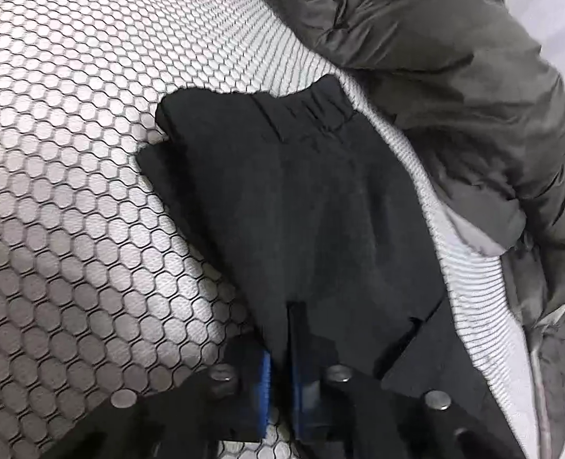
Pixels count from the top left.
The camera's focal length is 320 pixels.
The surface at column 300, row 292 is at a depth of 14.2 centimeters.
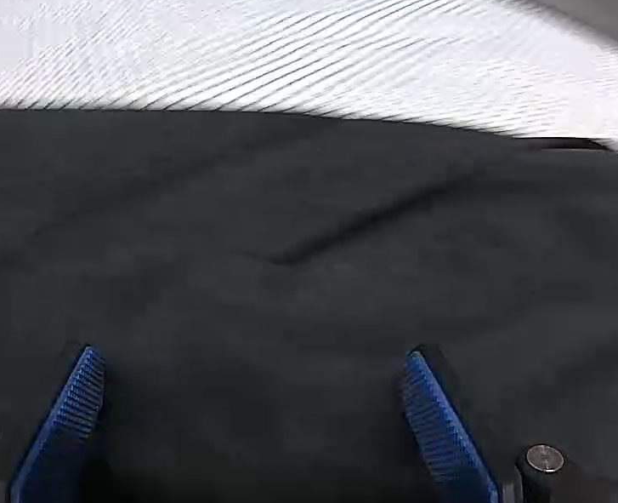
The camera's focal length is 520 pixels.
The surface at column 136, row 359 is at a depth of 16.4 centimeters.
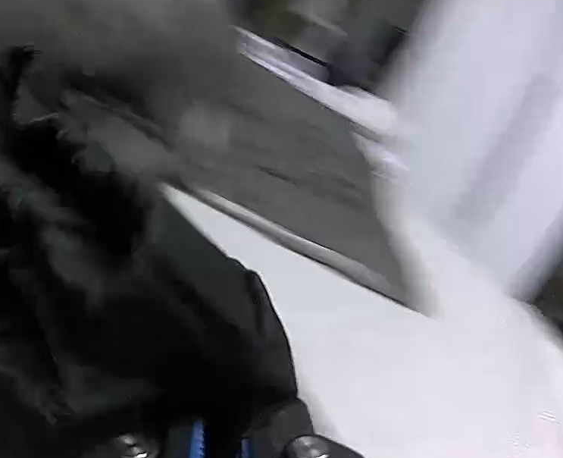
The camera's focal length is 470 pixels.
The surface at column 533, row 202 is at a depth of 218.4 centimeters.
